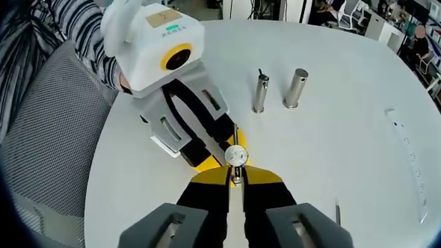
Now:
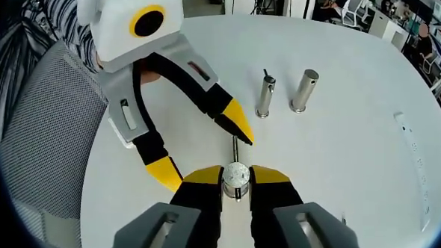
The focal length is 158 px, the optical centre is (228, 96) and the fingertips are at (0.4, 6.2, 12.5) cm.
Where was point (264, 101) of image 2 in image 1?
[260, 97]
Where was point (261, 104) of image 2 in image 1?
[257, 100]
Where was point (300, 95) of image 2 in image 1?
[292, 93]
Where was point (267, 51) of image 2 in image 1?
[263, 55]
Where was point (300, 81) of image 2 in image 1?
[292, 79]
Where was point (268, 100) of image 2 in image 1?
[263, 97]
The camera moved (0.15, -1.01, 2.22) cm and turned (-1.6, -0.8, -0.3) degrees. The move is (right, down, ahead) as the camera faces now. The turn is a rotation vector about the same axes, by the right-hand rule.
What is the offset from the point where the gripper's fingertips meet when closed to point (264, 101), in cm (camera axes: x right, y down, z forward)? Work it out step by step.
Match in image 1: (260, 97)
Lens distortion: small
With the camera's turn undone = (260, 97) rotated by (1.6, 0.8, 0.3) degrees = (262, 93)
Shift in y = 93 - 101 = -8 px, too small to triangulate
Estimated depth ≈ 18.6 cm
Right of the camera ≈ 4.4 cm
Down from the camera ≈ 0.5 cm
Offset = (right, down, depth) - fingertips = (4.4, 0.5, 18.6) - (0.4, 6.2, 12.5) = (4.0, -5.7, 6.1) cm
Would closing now pinch that exact spot? no
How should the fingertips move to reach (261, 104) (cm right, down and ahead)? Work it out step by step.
Match in image 1: (257, 100)
Lens distortion: small
With the camera's turn undone = (257, 100) rotated by (1.6, 0.8, 0.3) degrees = (259, 96)
Shift in y = 96 - 104 = -8 px, too small to triangulate
Estimated depth ≈ 19.3 cm
Right of the camera ≈ 4.2 cm
Down from the camera ≈ 0.9 cm
Offset = (right, down, depth) - fingertips = (4.2, 0.9, 19.3) - (0.4, 6.2, 12.5) = (3.8, -5.3, 6.8) cm
Would closing now pinch that exact spot? no
